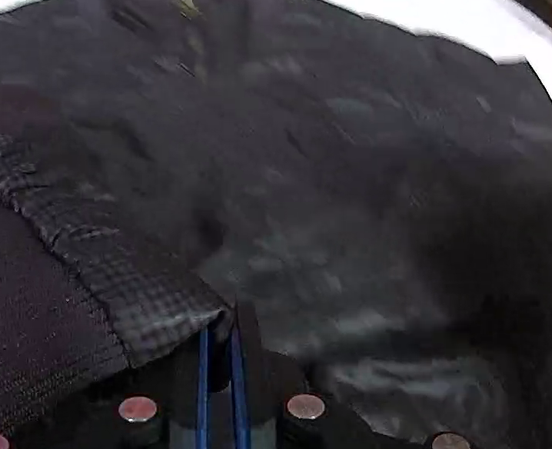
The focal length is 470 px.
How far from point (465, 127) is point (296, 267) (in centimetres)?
16.0

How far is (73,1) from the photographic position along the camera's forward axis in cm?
27.6

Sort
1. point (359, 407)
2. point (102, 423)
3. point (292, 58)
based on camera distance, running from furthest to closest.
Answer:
point (292, 58) → point (359, 407) → point (102, 423)

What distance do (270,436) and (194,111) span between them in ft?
0.61

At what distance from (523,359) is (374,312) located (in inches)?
2.98

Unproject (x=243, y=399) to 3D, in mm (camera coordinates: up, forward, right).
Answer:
(-32, 81, -5)

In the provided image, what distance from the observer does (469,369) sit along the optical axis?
0.575ft

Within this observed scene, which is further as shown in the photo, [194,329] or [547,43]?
[547,43]

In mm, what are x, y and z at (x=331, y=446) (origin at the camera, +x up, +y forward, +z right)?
(-34, 67, 9)

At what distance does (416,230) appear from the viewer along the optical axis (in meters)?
0.22

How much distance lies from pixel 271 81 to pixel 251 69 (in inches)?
0.61

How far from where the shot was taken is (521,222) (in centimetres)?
23.3

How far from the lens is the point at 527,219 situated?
0.769 ft

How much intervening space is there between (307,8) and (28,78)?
0.703 feet

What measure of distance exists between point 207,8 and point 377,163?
0.537 feet

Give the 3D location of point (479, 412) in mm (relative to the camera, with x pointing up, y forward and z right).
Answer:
(-74, 164, 82)

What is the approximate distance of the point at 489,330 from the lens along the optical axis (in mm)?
189

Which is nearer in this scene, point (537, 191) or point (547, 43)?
point (537, 191)

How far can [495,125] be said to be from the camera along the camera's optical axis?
0.28 metres

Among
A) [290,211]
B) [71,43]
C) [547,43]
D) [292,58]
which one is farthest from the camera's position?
[547,43]

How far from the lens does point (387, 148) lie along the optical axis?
0.25 meters

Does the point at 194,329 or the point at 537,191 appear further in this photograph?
the point at 537,191

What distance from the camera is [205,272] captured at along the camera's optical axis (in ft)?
0.58
